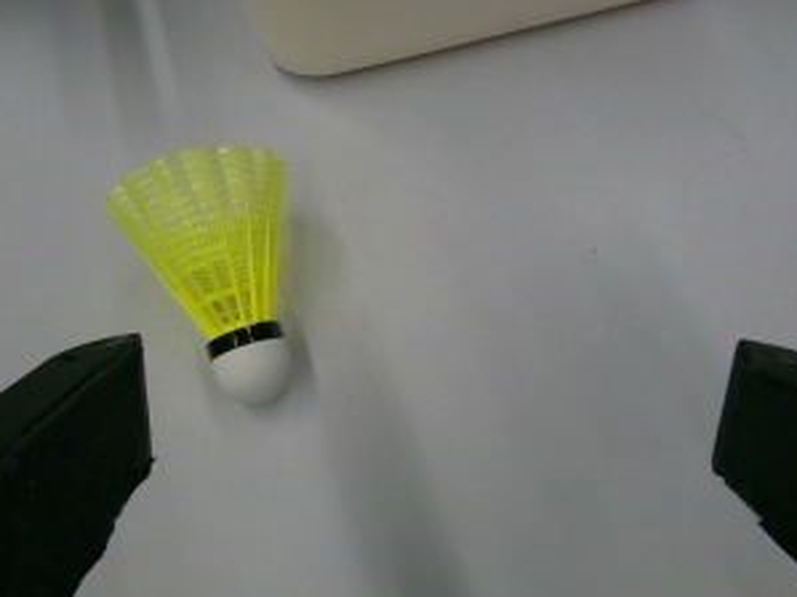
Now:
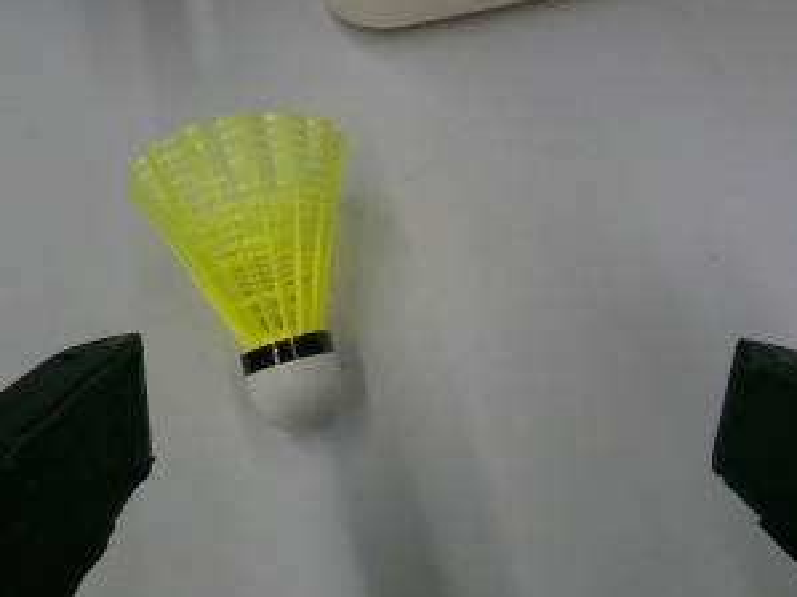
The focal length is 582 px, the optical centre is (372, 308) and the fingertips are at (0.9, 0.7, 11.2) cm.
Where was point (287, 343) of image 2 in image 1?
[245, 330]
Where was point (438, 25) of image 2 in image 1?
[366, 72]
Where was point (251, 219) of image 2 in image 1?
[211, 231]
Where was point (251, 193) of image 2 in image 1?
[211, 210]
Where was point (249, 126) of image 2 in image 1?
[206, 157]
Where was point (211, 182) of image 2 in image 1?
[178, 203]
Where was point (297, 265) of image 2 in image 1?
[250, 267]
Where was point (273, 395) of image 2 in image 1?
[234, 374]
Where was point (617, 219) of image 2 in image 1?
[515, 224]
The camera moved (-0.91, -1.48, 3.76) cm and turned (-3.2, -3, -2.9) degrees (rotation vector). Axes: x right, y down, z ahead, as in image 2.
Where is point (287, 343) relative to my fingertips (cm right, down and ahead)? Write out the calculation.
Same point in image 1: (245, 330)
Lens distortion: small
Corrected for the turn = (245, 330) rotated by (3.2, 3, 2.9) degrees = (276, 292)
Disparity in y = 292 - 343 = -51 px
Pixels from centre = 292 - 308 = -16 px
Depth = (focal length × move down - pixels from centre × move ahead) / disparity = (582 × (-1.48) - (-16) × 3.76) / (-51) = (-861.36 - (-60.16)) / (-51) = -801.2 / (-51) = 15.7 cm
Right of the camera = (x - centre x) × depth / focal length = (287 - 372) × 15.7 / 582 = -2.3 cm
Down from the camera = (y - centre y) × depth / focal length = (343 - 308) × 15.7 / 582 = 0.9 cm
From the fingertips = (right, down, depth) - fingertips = (-2.3, 0.9, 15.7) - (0.9, 0.7, 11.2) = (-3.2, 0.2, 4.5) cm
Between the fingers? no
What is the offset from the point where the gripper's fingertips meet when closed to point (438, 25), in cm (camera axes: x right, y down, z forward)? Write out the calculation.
Same point in image 1: (366, 72)
Lens distortion: small
Corrected for the turn = (366, 72) rotated by (3.2, 3, 2.9) degrees = (410, 34)
Disparity in x = 410 - 438 = -28 px
Pixels from centre = 410 - 372 = 38 px
Depth = (focal length × move right - pixels from centre × move ahead) / disparity = (582 × (-0.91) - 38 × 3.76) / (-28) = (-529.62 - 142.88) / (-28) = -672.5 / (-28) = 24.0 cm
Right of the camera = (x - centre x) × depth / focal length = (438 - 372) × 24.0 / 582 = 2.7 cm
Down from the camera = (y - centre y) × depth / focal length = (25 - 308) × 24.0 / 582 = -11.7 cm
From the fingertips = (right, down, depth) - fingertips = (2.7, -11.7, 24.0) - (0.9, 0.7, 11.2) = (1.8, -12.4, 12.8) cm
Between the fingers? no
